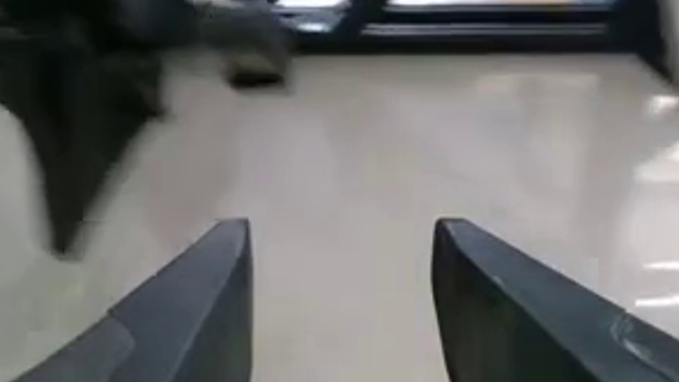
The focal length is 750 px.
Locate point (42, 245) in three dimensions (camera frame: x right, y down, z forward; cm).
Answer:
(-14.6, 2.7, 35.7)

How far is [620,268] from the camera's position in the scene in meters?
0.36

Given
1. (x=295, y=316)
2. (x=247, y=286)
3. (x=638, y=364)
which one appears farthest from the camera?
(x=295, y=316)

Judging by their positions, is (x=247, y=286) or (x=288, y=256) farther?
(x=288, y=256)

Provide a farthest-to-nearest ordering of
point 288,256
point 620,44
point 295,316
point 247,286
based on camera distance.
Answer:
point 620,44
point 288,256
point 295,316
point 247,286

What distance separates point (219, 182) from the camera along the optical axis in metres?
0.41

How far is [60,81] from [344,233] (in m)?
0.15

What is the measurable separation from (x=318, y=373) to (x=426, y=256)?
0.09m

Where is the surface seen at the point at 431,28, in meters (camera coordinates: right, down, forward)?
(0.071, -0.127, 0.580)

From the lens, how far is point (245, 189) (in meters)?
0.41

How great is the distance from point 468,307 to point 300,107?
1.342 feet

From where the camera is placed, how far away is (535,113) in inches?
19.37

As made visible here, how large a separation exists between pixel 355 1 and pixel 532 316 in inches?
19.85

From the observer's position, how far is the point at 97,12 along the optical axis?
0.28 metres

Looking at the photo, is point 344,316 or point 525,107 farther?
point 525,107

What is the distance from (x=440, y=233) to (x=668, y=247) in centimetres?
30.3

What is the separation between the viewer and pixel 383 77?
53.9 cm

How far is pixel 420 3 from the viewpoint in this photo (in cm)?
61.6

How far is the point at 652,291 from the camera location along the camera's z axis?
0.34 metres

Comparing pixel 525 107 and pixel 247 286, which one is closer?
pixel 247 286

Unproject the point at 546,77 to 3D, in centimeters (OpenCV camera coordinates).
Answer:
(14.8, -8.3, 54.4)

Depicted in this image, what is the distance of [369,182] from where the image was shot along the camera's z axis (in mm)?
413

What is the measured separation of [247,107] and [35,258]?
0.620 ft
